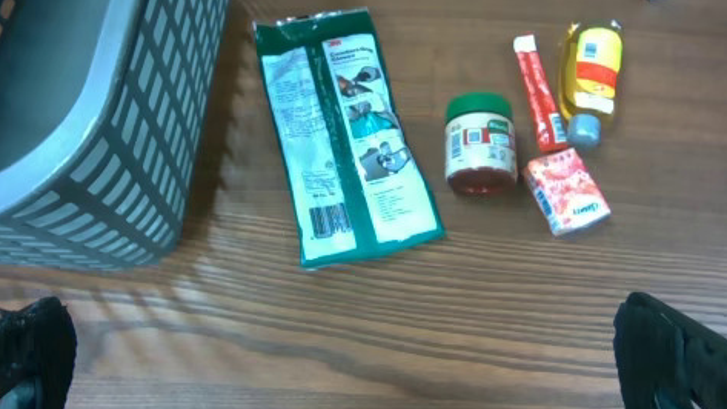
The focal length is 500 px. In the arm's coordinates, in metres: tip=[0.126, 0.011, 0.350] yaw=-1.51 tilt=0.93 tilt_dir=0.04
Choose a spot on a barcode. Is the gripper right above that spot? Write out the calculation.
Barcode: pixel (329, 217)
Going straight down, the gripper lands at: (342, 385)
Gap right in the picture ≈ -0.015 m
Gap up in the picture ≈ 0.145 m
Picture right, in the arm's axes = (cos(yaw), sin(yaw)) = (cos(-1.51), sin(-1.51)) = (0.061, -0.998)
Picture up, in the arm's axes = (-sin(yaw), cos(yaw)) = (0.998, 0.061)
Move = gap right × picture right + gap up × picture up = -0.015 × (0.061, -0.998) + 0.145 × (0.998, 0.061) = (0.144, 0.024) m
New position = tip + move = (0.126, 0.011) + (0.144, 0.024) = (0.270, 0.035) m
Length of the move = √(0.144² + 0.024²) = 0.146 m
Lined up (within 0.02 m)? 0.146 ≥ 0.02, so no
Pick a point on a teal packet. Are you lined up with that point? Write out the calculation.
Teal packet: pixel (366, 216)
Going straight down, the gripper lands at: (342, 385)
Gap right in the picture ≈ 0.020 m
Gap up in the picture ≈ 0.147 m
Picture right, in the arm's axes = (cos(yaw), sin(yaw)) = (cos(-1.51), sin(-1.51)) = (0.061, -0.998)
Picture up, in the arm's axes = (-sin(yaw), cos(yaw)) = (0.998, 0.061)
Move = gap right × picture right + gap up × picture up = 0.020 × (0.061, -0.998) + 0.147 × (0.998, 0.061) = (0.148, -0.011) m
New position = tip + move = (0.126, 0.011) + (0.148, -0.011) = (0.274, 0.000) m
Length of the move = √(0.148² + (-0.011)²) = 0.148 m
Lined up (within 0.02 m)? 0.148 ≥ 0.02, so no
